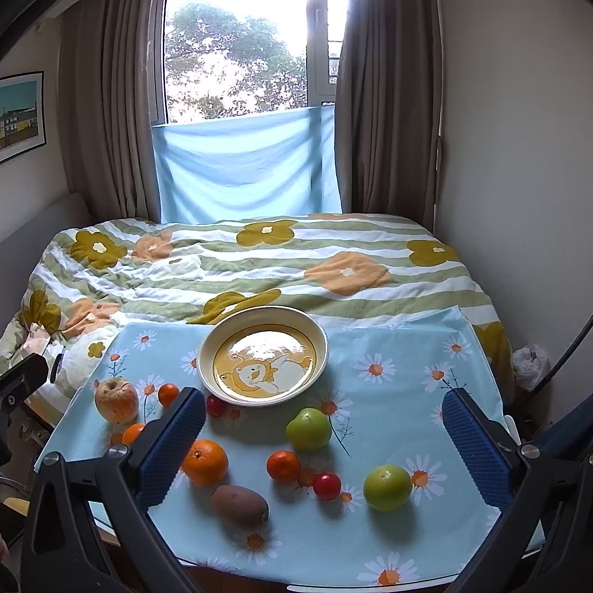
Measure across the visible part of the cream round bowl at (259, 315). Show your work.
True size ≈ 19.9 cm
Edge pixels: (198, 371), (327, 341)
Size in pixels = √((327 − 198)² + (371 − 341)²) = 132 px
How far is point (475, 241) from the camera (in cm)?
108.6
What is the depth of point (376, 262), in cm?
100.7
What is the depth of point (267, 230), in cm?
120.0
